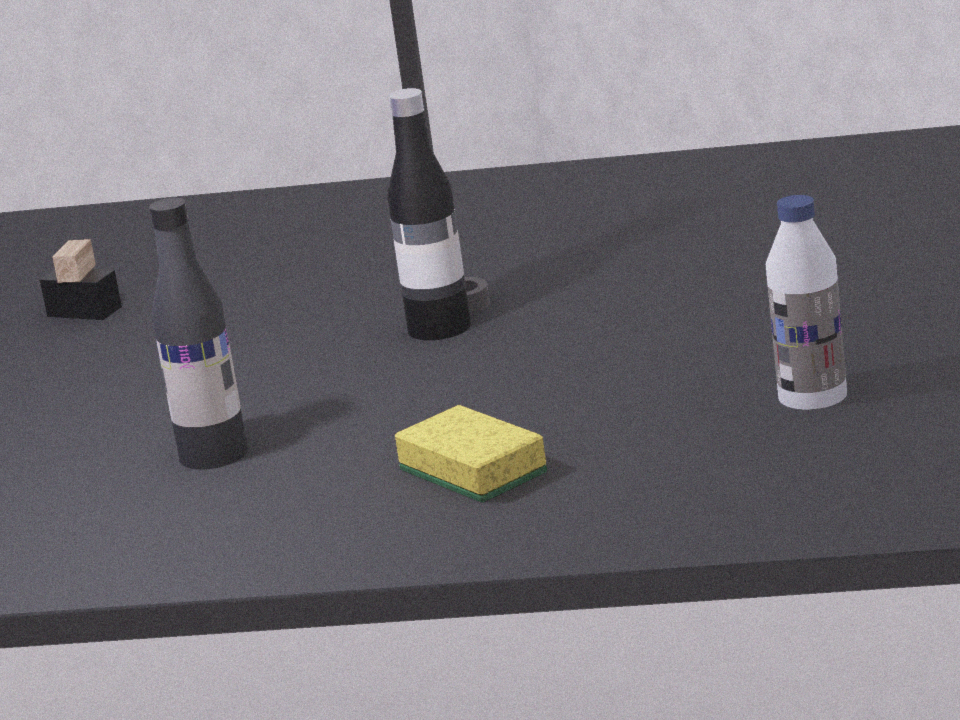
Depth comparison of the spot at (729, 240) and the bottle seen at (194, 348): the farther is the spot at (729, 240).
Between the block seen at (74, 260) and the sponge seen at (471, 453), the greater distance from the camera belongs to the block.
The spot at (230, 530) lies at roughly 7 ft from the camera.
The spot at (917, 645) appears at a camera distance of 12 ft.
